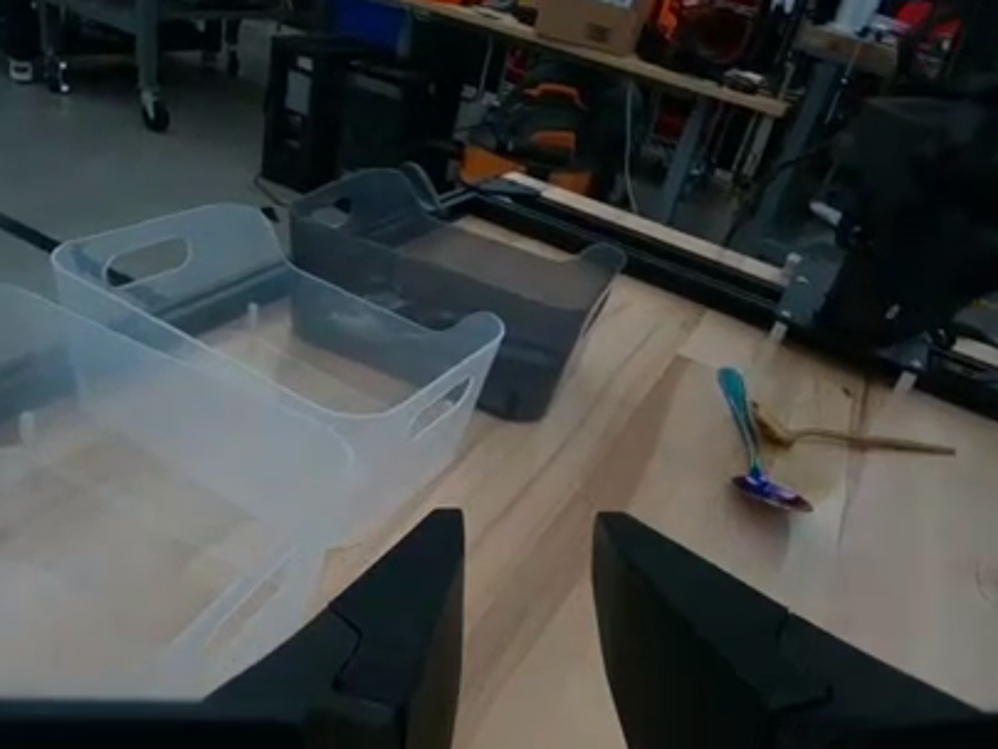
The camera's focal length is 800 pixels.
Prompt: How far do I shift left or right to line up with the iridescent blue utensil? (Unit: centimetres) Leave out the unit. Use signs: + is right.
Response: 15.4

Prompt: Along the tool's pointing axis, how far past the tip is the iridescent blue utensil? (Unit: centimetres) Leave out the unit.
Response: 32.5

